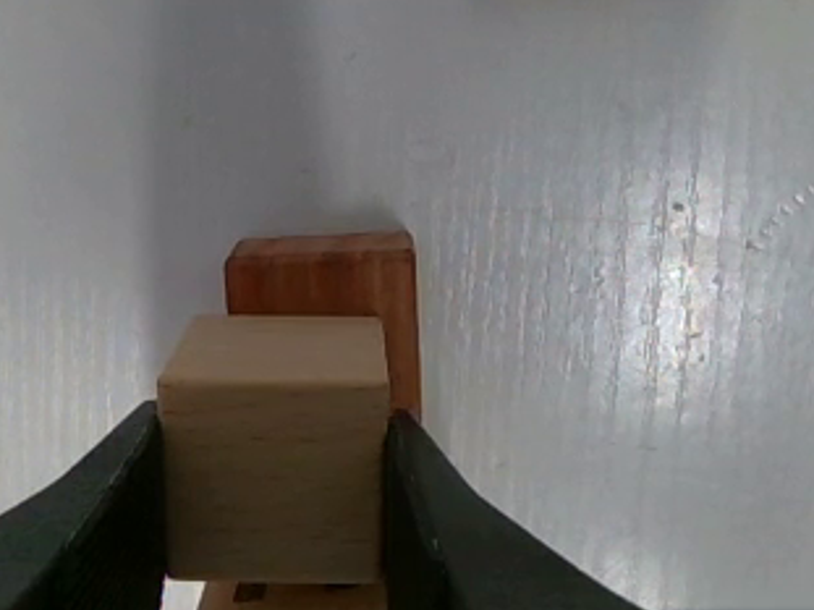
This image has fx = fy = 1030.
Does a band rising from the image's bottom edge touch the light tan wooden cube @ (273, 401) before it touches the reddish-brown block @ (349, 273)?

Yes.

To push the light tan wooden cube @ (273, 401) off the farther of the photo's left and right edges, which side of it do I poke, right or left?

Left.

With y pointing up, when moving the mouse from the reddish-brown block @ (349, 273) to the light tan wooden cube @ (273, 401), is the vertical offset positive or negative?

Negative.

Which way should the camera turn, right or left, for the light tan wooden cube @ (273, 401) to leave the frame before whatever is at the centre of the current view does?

Right.

